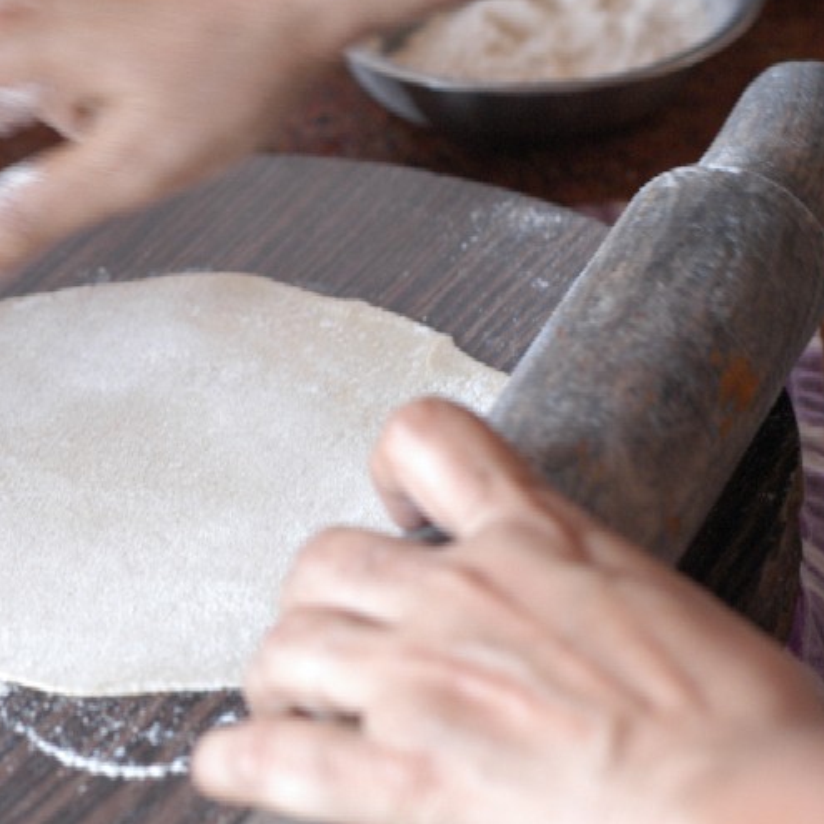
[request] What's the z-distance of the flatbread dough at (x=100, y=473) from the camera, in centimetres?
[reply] about 64.5 centimetres
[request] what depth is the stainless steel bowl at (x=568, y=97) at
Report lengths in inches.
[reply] about 30.2 inches
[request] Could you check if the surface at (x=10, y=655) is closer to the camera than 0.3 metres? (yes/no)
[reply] no
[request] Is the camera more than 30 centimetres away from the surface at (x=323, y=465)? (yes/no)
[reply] yes
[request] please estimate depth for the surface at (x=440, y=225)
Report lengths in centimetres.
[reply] about 70.5 centimetres
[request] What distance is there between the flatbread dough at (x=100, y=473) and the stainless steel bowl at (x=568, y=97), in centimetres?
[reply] about 21.8 centimetres
